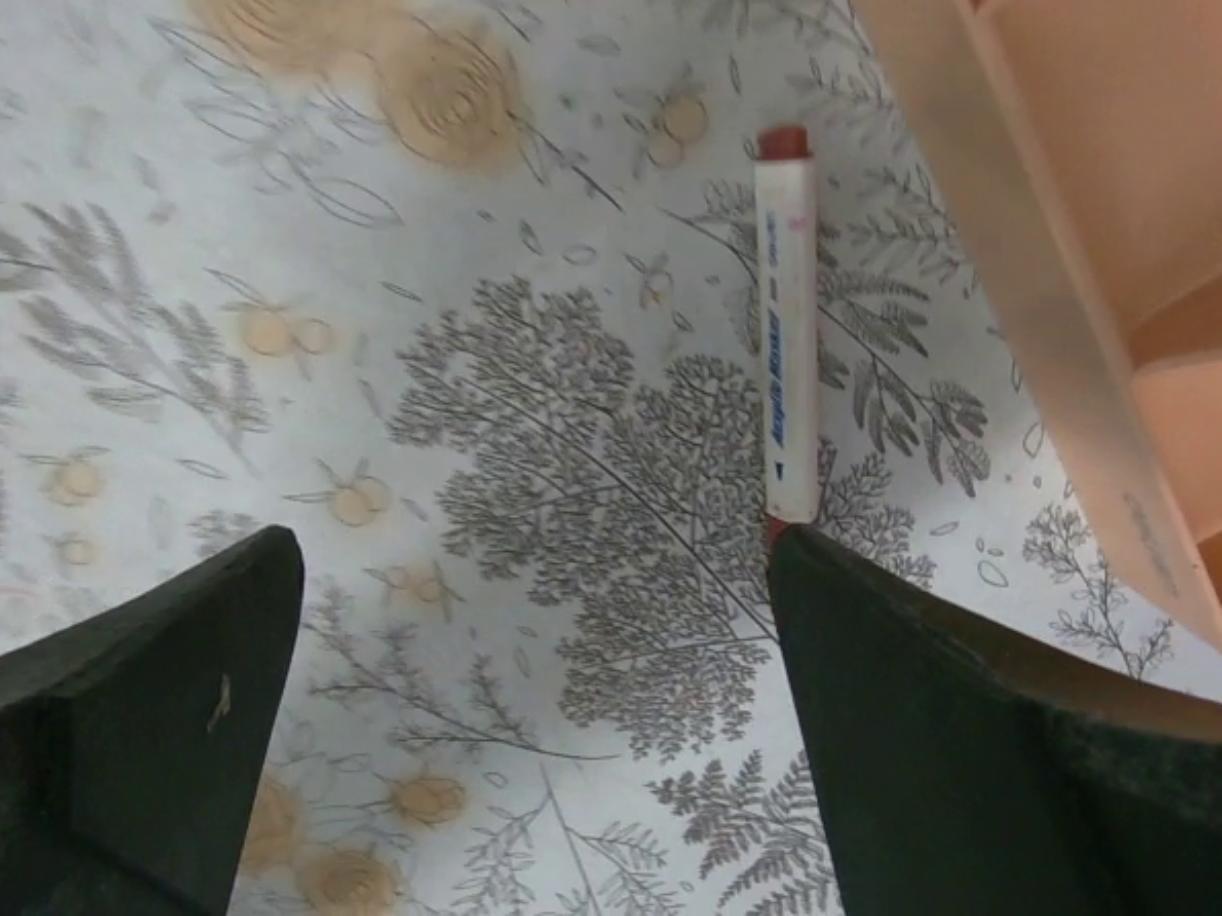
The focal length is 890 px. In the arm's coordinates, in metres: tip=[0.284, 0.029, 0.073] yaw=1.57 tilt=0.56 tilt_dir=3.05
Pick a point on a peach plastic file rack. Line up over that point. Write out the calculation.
Peach plastic file rack: pixel (1142, 74)
Spot straight below the gripper: (519, 417)
Offset right in the picture ≈ 0.123 m
Offset up in the picture ≈ 0.076 m
Picture right, in the arm's axes = (cos(yaw), sin(yaw)) = (cos(1.57), sin(1.57)) = (0.001, 1.000)
Picture up, in the arm's axes = (-sin(yaw), cos(yaw)) = (-1.000, 0.001)
Move = offset right * picture right + offset up * picture up = 0.123 * (0.001, 1.000) + 0.076 * (-1.000, 0.001) = (-0.076, 0.123) m
Target = tip + move = (0.284, 0.029) + (-0.076, 0.123) = (0.208, 0.152) m
Distance to move = sqrt((-0.076)^2 + 0.123^2) = 0.145 m
Lined up before the move (within 0.02 m)? 0.145 >= 0.02, so no
